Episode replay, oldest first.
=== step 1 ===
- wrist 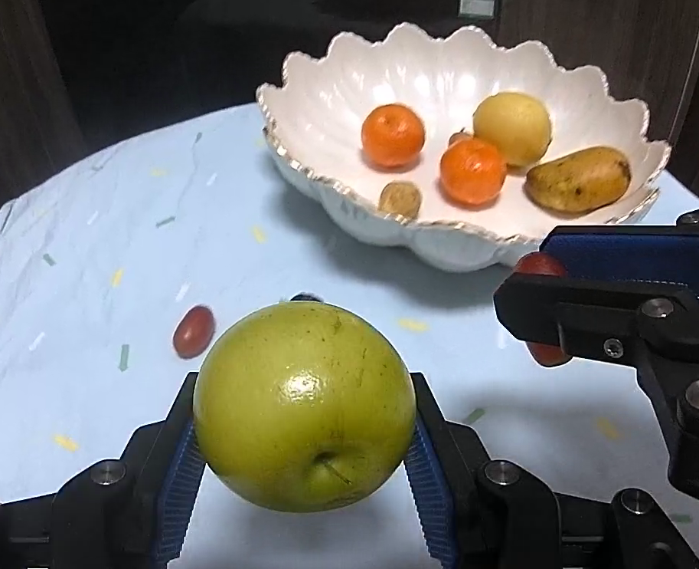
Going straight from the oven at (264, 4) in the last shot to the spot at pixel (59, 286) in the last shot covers sixteen inches.
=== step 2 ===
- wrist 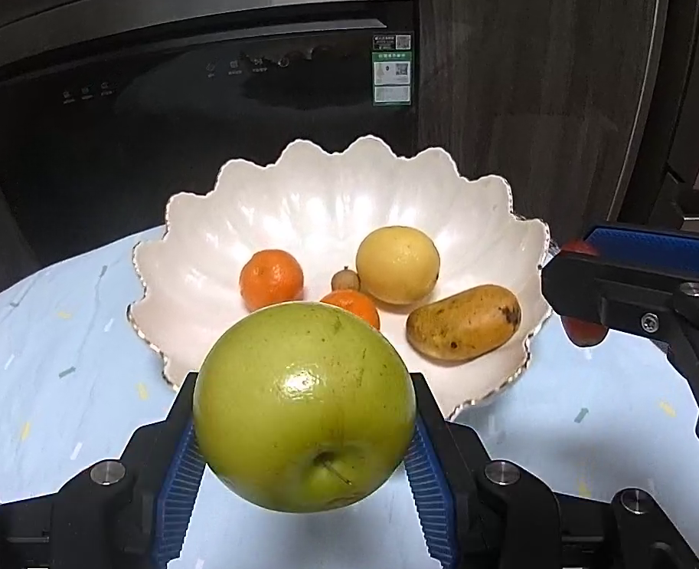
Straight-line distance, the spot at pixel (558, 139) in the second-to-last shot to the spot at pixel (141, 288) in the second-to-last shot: thirteen inches.
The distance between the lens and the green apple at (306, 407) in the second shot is three inches.
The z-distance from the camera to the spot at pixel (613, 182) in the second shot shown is twenty-three inches.
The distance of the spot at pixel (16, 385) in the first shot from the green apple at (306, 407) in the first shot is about nine inches.
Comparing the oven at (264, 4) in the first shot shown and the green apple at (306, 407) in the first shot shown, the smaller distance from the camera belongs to the green apple.
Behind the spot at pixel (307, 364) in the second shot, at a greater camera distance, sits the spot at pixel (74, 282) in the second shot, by eleven inches.
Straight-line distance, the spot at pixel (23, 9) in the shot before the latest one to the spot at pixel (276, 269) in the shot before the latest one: twenty-two inches.
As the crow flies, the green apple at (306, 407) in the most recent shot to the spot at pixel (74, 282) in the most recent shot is fifteen inches.
